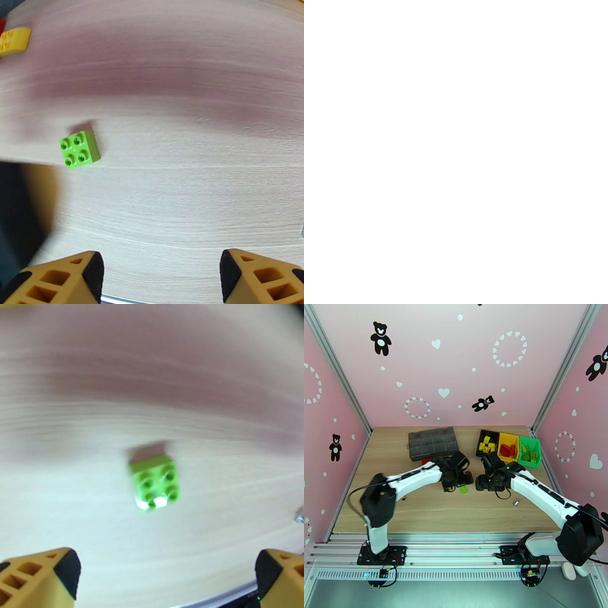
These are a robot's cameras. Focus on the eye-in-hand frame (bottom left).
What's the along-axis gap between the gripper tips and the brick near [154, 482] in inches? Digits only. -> 2.4
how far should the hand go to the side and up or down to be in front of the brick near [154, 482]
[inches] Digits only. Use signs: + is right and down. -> (-0.4, -0.2)
